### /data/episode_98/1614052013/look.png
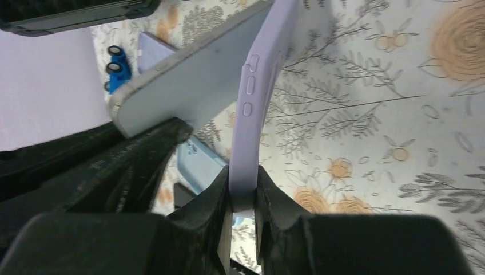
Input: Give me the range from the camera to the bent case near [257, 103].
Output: 11.6 cm
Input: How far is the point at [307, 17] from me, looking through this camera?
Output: 20.1 cm
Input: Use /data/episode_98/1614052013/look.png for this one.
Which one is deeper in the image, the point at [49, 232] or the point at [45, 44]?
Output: the point at [45, 44]
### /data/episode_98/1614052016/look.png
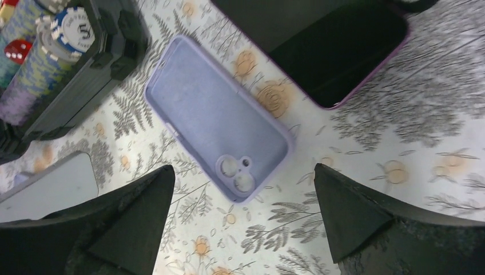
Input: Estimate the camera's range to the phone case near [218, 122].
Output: 21.6 cm
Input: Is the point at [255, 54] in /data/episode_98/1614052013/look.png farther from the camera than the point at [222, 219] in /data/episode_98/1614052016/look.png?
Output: nope
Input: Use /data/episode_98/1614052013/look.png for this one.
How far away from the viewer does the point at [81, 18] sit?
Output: 29.8 cm
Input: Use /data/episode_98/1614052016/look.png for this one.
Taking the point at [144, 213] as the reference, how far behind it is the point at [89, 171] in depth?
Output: 20.9 cm
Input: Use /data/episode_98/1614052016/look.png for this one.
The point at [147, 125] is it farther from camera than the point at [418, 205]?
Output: yep
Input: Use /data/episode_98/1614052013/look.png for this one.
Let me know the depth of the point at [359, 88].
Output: 18.2 cm
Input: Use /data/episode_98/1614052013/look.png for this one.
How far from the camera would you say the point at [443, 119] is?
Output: 14.9 cm
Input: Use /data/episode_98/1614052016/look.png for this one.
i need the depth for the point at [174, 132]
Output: 23.6 cm
